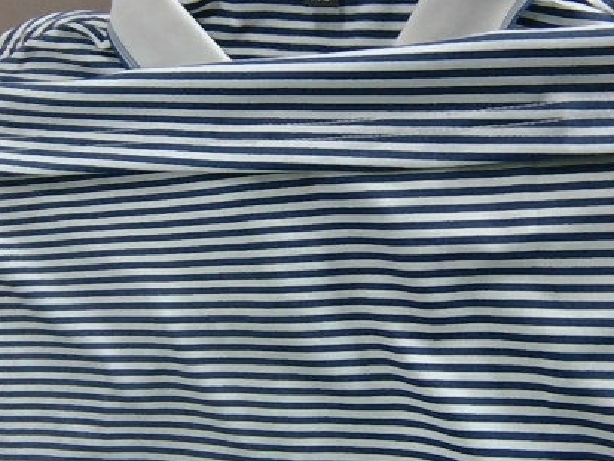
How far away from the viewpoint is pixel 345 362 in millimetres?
323

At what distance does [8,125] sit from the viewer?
14.83 inches

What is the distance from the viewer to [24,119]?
0.372m

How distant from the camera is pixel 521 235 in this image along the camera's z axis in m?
0.288

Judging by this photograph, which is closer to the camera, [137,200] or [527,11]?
[527,11]

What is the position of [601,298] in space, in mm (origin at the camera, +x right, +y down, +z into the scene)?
(124, 28, 278)

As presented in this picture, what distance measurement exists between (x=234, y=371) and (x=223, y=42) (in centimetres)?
16.1

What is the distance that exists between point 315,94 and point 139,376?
6.86 inches

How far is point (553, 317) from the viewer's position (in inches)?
11.24

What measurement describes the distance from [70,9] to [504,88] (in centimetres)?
23.9

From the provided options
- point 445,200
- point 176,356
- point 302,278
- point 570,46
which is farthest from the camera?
point 176,356

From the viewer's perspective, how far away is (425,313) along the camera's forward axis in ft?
1.014

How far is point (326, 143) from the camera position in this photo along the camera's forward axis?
0.311 m

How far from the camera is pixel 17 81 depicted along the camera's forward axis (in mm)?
383

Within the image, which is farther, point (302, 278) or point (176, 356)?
point (176, 356)

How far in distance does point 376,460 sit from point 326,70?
0.595ft

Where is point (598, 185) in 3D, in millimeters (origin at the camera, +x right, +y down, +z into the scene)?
(121, -19, 277)

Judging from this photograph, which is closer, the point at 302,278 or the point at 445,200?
the point at 445,200

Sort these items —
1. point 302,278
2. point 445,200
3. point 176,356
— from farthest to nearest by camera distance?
point 176,356
point 302,278
point 445,200

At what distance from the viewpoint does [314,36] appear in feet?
1.068

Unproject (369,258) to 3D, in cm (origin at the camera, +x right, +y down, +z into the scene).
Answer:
(2.9, 1.3, 31.5)

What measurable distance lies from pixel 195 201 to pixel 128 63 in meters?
0.076

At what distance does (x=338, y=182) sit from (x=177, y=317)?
0.112 m
